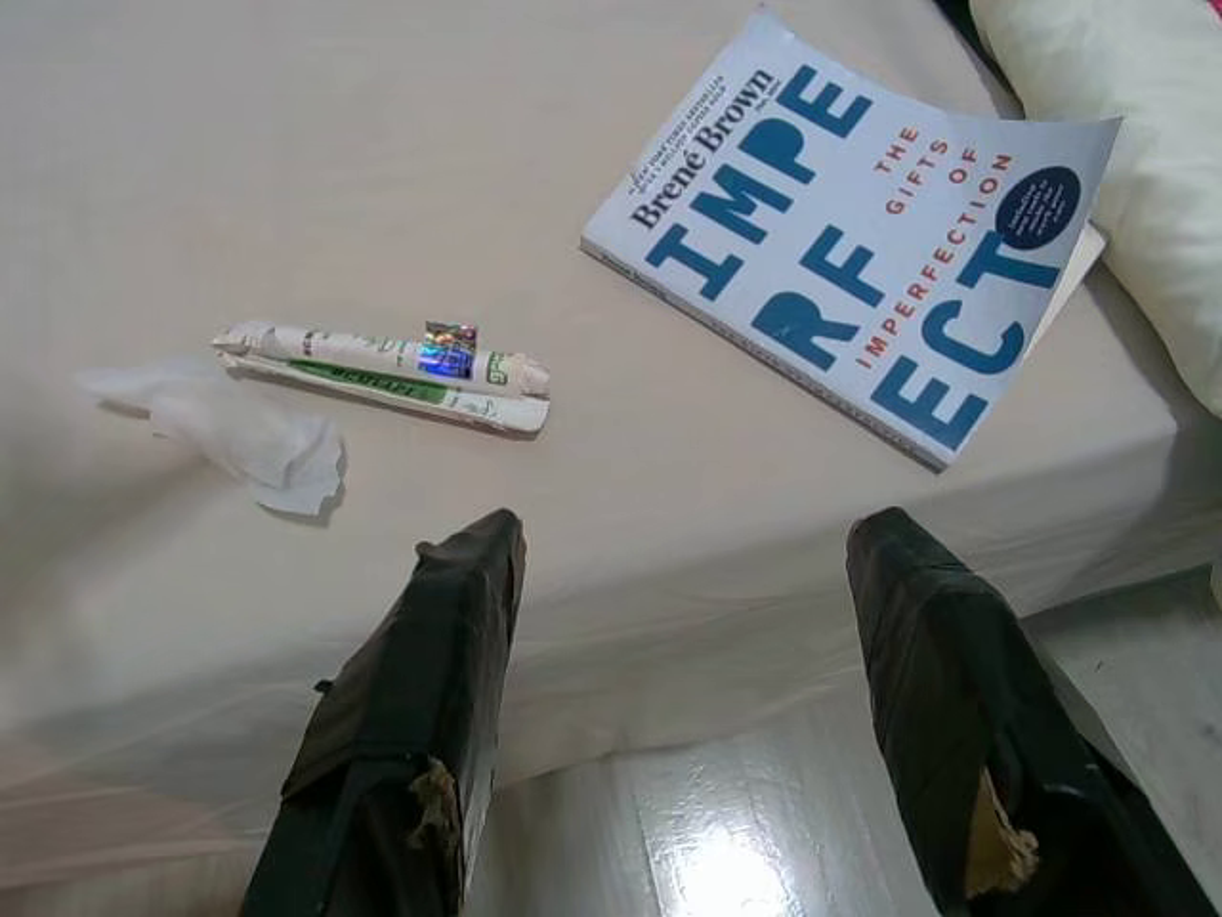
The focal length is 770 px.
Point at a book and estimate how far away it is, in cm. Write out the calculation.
Location: (875, 239)
Opposite edges: (693, 86), (1046, 307)
Size in the image = √((1046 − 693)² + (307 − 86)²) = 416 px
True size ≈ 18.7 cm
Depth = focal length × true size / size in the image = 770 × 18.7 / 416 = 34.6 cm
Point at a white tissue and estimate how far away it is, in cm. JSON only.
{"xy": [277, 449], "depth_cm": 32.3}
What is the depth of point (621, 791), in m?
0.654
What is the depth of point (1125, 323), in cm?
34.0
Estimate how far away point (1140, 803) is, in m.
0.061
